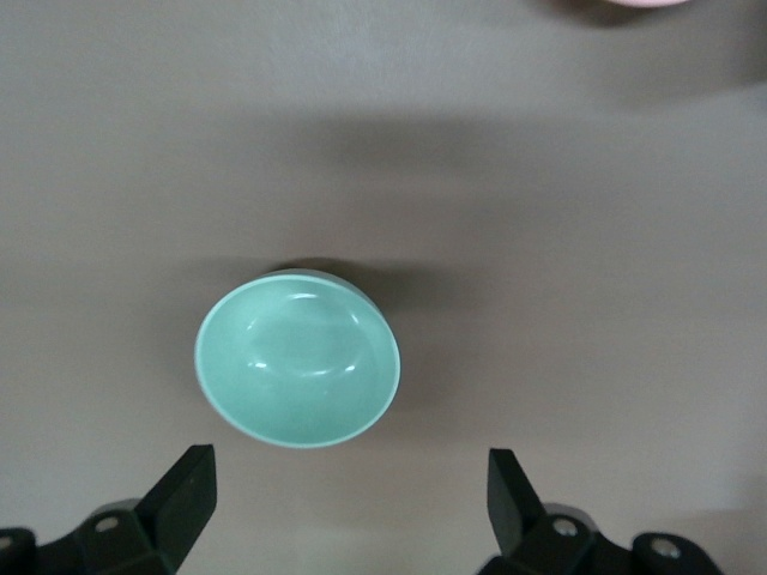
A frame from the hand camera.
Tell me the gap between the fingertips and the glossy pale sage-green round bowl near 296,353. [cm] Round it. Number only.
20
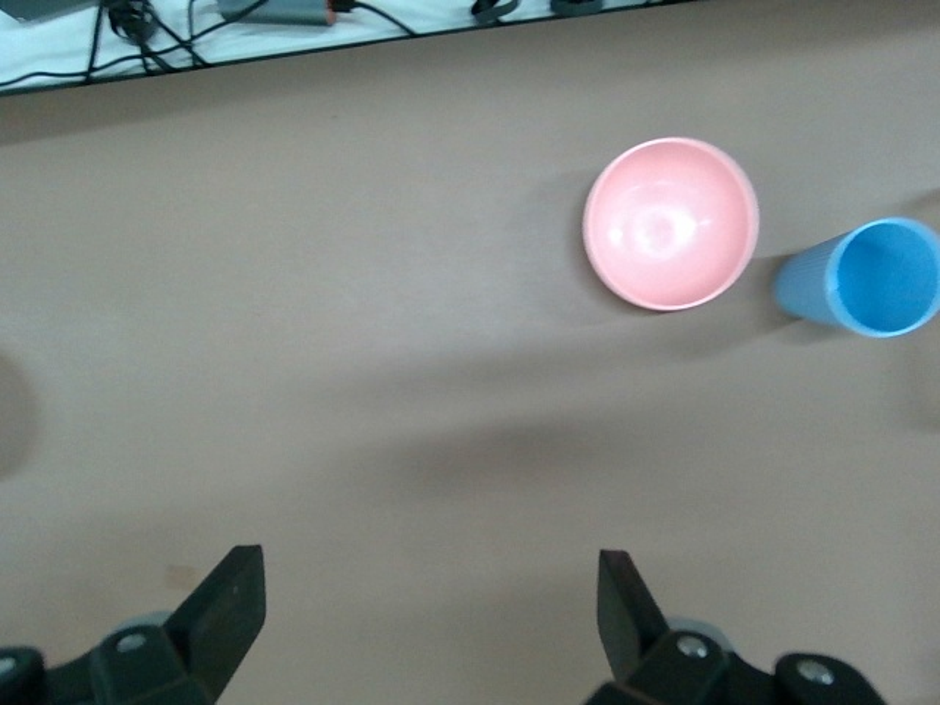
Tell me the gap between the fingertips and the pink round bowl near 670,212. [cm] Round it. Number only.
41
